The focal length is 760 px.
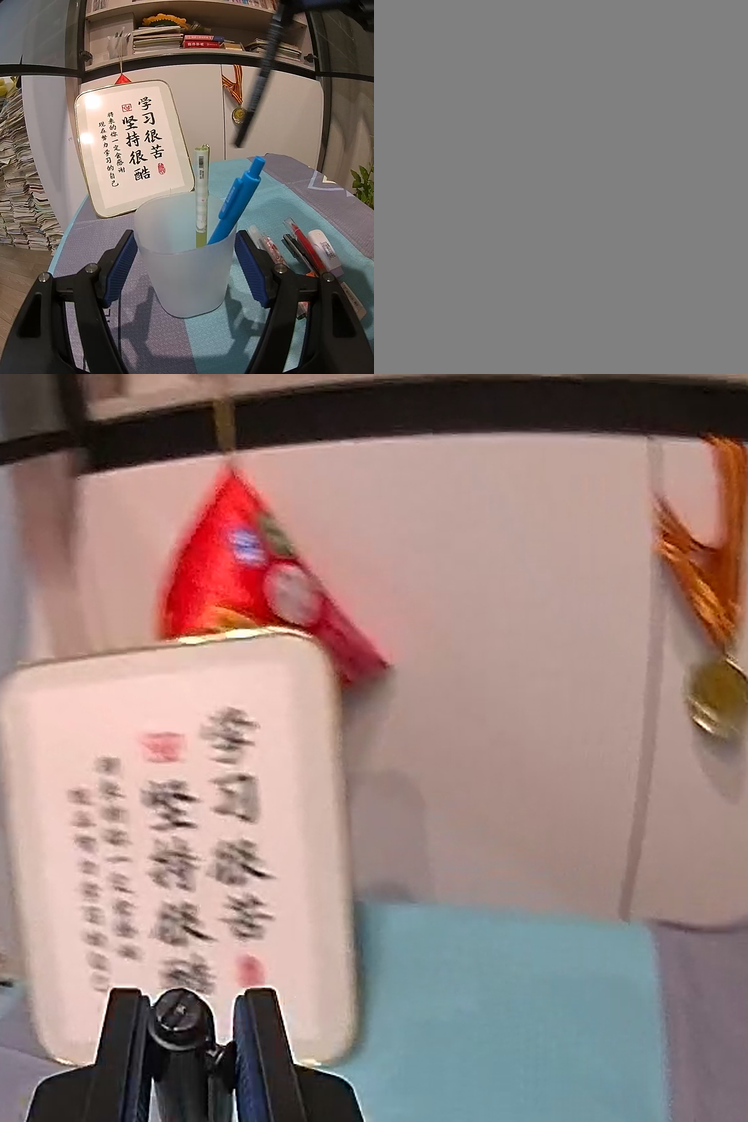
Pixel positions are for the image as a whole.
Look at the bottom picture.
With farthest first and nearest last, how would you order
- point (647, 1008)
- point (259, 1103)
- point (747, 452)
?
point (747, 452) → point (647, 1008) → point (259, 1103)

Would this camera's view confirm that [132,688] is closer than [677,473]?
Yes

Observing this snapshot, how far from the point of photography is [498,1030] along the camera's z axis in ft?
1.396

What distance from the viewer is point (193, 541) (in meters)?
0.583

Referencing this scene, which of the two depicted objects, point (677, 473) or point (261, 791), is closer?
point (261, 791)

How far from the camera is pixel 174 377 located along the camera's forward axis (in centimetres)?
67.1

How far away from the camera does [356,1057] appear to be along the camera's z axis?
16.15 inches

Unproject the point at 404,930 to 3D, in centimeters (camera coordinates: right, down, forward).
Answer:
(2.4, 12.4, 51.5)

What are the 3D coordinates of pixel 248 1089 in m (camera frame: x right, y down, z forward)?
(-0.015, 0.045, 0.092)

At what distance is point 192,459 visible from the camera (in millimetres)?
624

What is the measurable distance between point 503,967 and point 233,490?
1.370 ft

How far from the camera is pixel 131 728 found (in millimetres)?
397

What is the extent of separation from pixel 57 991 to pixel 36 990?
0.046 ft

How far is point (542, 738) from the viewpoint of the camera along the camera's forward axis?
654 mm

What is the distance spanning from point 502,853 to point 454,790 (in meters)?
0.079

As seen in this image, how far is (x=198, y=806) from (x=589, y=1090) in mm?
269

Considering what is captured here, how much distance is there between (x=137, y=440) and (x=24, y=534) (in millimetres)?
139

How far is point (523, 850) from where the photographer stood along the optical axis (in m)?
0.706

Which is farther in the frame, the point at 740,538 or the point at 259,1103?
the point at 740,538

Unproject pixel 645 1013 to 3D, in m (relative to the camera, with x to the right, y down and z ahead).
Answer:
(0.174, 0.156, 0.428)

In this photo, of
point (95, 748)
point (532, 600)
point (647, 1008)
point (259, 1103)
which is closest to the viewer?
point (259, 1103)

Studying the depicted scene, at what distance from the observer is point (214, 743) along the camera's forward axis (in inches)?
15.70

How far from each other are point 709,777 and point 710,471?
25.6 cm
